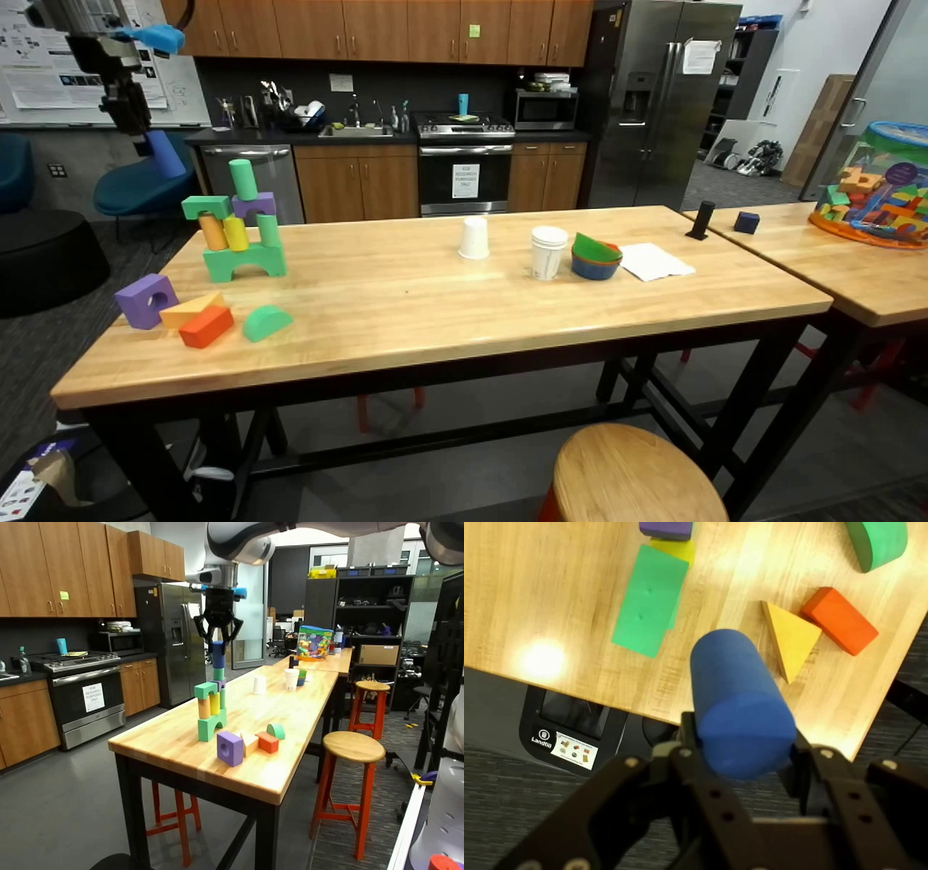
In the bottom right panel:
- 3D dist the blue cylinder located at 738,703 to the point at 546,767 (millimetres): 1699
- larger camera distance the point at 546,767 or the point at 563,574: point at 546,767
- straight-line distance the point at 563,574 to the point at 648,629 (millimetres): 236
